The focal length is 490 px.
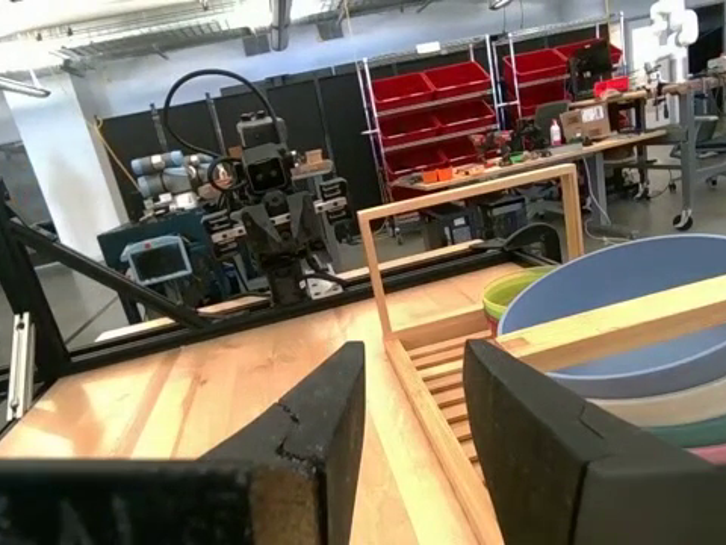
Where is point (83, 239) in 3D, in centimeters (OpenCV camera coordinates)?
(-282.4, -32.8, 491.8)

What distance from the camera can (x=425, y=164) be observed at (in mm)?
4388

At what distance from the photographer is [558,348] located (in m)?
0.161

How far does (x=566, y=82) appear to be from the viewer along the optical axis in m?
4.544

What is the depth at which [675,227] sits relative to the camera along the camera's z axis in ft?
10.971

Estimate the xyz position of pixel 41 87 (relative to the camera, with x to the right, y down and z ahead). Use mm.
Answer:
(-3037, -1750, 4589)

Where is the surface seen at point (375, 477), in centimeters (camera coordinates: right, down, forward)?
(1.0, 15.6, 36.9)

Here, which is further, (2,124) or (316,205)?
(2,124)

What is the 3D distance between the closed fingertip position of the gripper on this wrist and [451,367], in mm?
410

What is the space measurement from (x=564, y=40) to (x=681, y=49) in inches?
72.27

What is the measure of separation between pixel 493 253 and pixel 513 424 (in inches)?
29.68

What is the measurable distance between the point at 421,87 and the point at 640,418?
14.485 feet

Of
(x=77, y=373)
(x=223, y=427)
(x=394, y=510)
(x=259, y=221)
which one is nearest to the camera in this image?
(x=394, y=510)

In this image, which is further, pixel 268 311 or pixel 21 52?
pixel 21 52

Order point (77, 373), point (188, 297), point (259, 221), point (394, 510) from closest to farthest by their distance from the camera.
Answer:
point (394, 510) → point (259, 221) → point (77, 373) → point (188, 297)

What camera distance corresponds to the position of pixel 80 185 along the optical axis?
475.6cm

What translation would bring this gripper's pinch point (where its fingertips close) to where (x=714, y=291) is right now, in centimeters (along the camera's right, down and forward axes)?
(11.4, -1.3, 6.3)

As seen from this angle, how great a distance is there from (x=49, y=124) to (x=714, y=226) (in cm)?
566.9

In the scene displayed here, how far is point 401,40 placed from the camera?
4854 mm

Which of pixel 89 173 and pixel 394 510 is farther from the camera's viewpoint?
pixel 89 173

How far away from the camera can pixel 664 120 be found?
335.5 centimetres

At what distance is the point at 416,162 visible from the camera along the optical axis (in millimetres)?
4368

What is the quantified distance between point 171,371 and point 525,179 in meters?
0.512

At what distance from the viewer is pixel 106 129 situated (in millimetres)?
4241

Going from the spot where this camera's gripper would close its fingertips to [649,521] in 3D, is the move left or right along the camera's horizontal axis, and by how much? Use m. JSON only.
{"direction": "right", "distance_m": 0.017}

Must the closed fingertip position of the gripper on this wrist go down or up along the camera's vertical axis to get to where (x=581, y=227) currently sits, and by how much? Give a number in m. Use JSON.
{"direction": "up", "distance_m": 0.071}

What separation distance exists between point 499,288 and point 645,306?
0.350m
